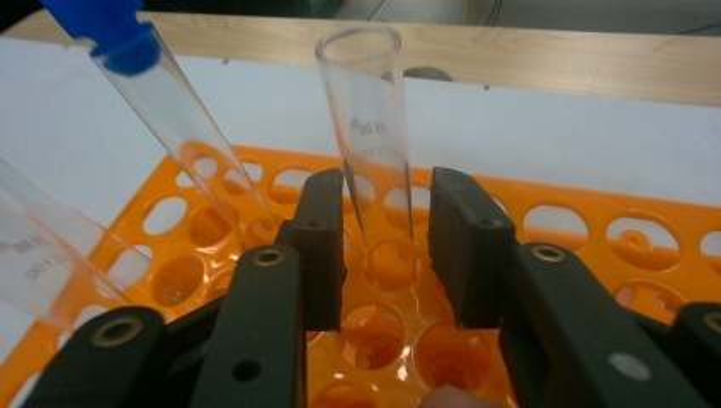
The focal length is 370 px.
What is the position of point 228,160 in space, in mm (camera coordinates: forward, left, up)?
(105, 37, 13)

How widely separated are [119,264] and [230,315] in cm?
9.5

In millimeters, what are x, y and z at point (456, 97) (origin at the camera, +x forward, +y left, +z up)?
(225, -59, 66)

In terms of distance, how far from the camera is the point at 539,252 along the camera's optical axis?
7.3 centimetres

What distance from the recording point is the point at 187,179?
0.15 m

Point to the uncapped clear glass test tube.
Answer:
(366, 145)

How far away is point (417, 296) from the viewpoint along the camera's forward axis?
0.10 m

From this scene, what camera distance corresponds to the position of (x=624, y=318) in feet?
0.18

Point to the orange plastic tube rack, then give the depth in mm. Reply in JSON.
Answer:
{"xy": [596, 233], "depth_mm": 107}

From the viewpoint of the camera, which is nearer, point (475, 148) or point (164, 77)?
point (164, 77)

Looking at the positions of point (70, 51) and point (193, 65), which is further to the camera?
point (70, 51)

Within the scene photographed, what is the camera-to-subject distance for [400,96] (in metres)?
0.07

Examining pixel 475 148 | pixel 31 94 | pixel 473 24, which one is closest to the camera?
pixel 475 148

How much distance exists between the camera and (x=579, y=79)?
24.2 centimetres

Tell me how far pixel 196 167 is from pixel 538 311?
0.09m

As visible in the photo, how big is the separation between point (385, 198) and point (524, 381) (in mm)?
44

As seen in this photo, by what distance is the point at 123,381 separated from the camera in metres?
0.05

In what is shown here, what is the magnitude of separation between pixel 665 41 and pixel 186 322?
0.33 metres

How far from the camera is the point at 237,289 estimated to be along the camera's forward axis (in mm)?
62
